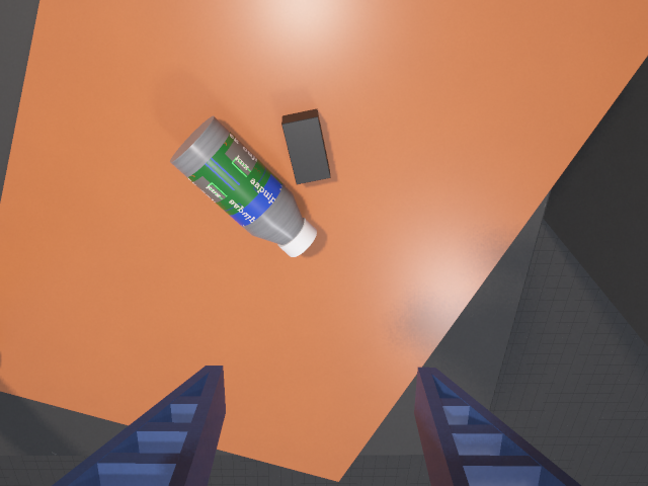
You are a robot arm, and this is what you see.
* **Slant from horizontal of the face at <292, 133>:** 0°
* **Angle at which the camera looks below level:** 60°
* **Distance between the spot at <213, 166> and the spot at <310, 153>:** 3 inches
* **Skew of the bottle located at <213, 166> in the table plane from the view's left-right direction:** 48°
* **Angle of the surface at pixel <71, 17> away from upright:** 90°
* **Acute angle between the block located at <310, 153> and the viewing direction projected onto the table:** 7°
